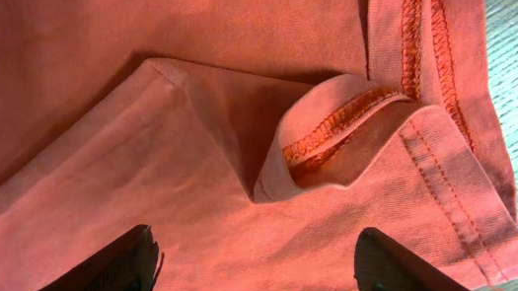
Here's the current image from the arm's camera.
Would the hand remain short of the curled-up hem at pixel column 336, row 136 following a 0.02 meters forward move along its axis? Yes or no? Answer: Yes.
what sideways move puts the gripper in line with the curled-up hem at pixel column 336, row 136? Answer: The lateral move that lines the hand up with the curled-up hem at pixel column 336, row 136 is 3.0 centimeters right.
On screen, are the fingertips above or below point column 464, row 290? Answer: In the image, the fingertips are above point column 464, row 290.
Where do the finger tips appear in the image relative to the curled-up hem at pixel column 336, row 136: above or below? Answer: The finger tips appear below the curled-up hem at pixel column 336, row 136 in the image.
